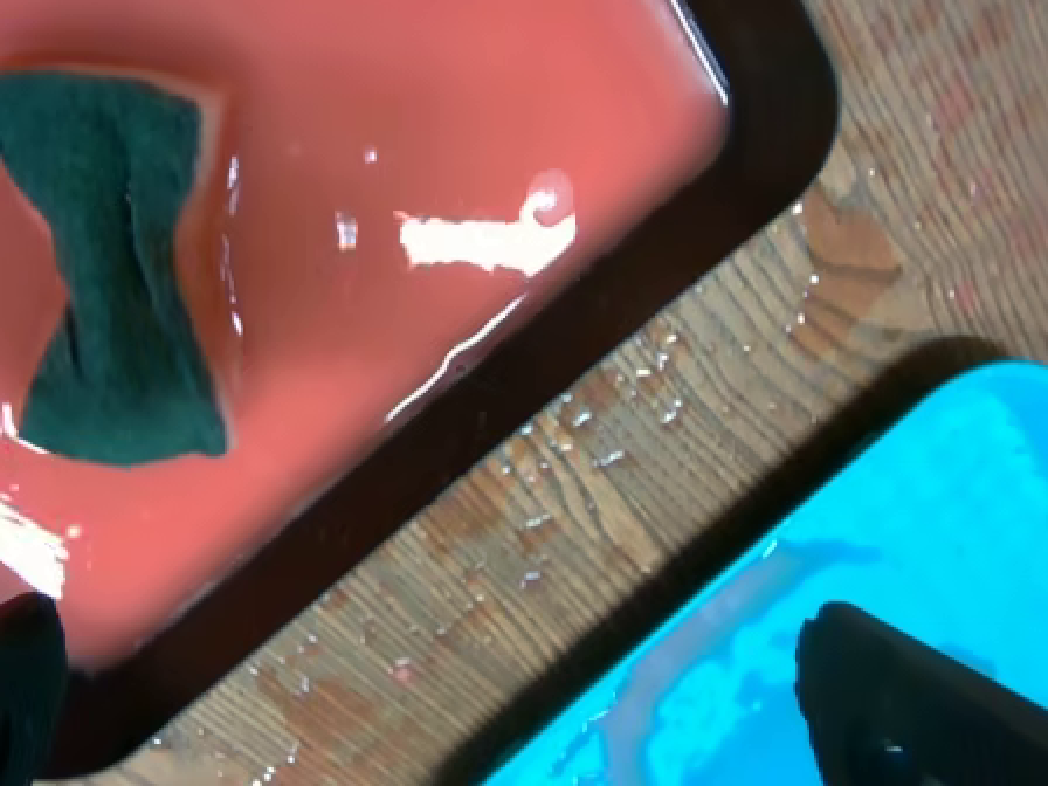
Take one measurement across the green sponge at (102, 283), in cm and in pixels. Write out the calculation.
Actual span: about 9.1 cm
Opposite edges: (84, 76), (118, 467)
Apparent span = sqrt((118 - 84)^2 + (467 - 76)^2) = 392 px
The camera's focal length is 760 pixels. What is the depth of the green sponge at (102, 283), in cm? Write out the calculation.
Depth = focal length * actual span / apparent span = 760 * 9.1 / 392 = 17.6 cm
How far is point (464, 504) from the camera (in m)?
0.245
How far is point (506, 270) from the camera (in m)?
0.213
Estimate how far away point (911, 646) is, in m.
0.078
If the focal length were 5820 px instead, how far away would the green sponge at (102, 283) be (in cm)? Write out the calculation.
Depth = focal length * actual span / apparent span = 5820 * 9.1 / 392 = 135.1 cm
